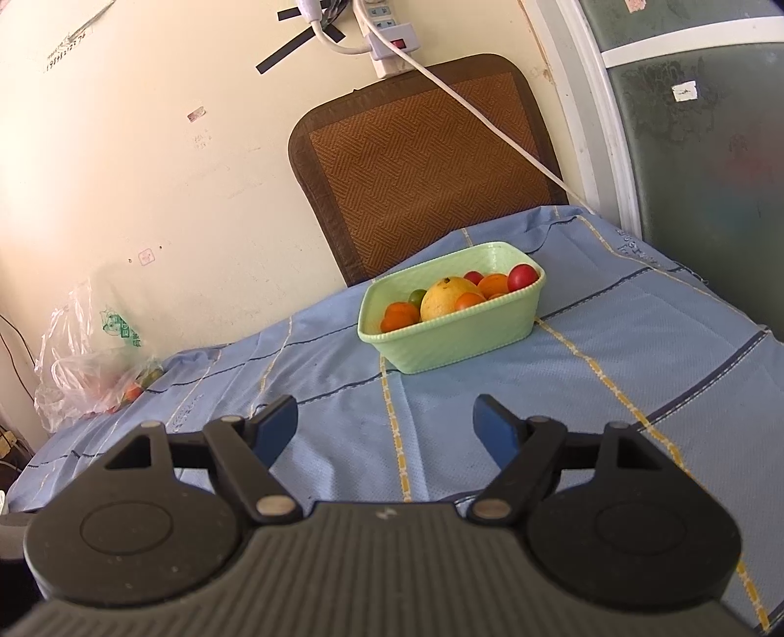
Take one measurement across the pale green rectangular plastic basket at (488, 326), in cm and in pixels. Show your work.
Real size ≈ 16.1 cm
Opposite edges: (360, 338), (545, 278)
Size in pixels = √((545 − 360)² + (338 − 278)²) = 194 px
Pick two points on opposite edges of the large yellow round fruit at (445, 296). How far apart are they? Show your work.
Real size ≈ 5.4 cm
Opposite edges: (420, 314), (468, 280)
Size in pixels = √((468 − 420)² + (314 − 280)²) = 59 px
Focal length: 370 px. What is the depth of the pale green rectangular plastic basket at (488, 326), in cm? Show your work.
Distance from the camera = focal length × real size ÷ size in pixels = 370 × 16.1 ÷ 194 = 30.7 cm
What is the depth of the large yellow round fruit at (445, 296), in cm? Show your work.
Distance from the camera = focal length × real size ÷ size in pixels = 370 × 5.4 ÷ 59 = 33.9 cm
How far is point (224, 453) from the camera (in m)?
0.070
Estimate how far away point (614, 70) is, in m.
0.328
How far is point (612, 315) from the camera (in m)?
0.278
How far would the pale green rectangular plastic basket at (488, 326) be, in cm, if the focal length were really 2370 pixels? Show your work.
Distance from the camera = focal length × real size ÷ size in pixels = 2370 × 16.1 ÷ 194 = 196.7 cm
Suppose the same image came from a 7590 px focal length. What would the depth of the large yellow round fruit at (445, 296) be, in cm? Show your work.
Distance from the camera = focal length × real size ÷ size in pixels = 7590 × 5.4 ÷ 59 = 694.7 cm
